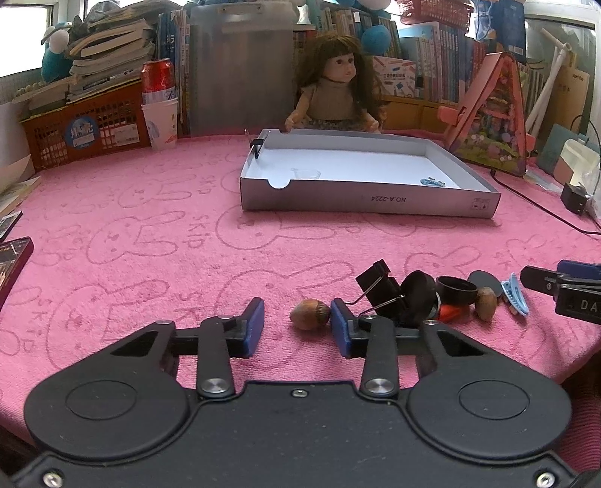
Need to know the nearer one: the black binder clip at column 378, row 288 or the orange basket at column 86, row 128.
The black binder clip
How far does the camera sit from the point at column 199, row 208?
~285 mm
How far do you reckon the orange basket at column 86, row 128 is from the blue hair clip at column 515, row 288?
~780 mm
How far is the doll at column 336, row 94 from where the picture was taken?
~494 mm
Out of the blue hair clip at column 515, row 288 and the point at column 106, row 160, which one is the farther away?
The point at column 106, row 160
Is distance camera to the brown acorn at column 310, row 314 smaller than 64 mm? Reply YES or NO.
NO
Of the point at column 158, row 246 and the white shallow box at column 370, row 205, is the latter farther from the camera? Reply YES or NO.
YES
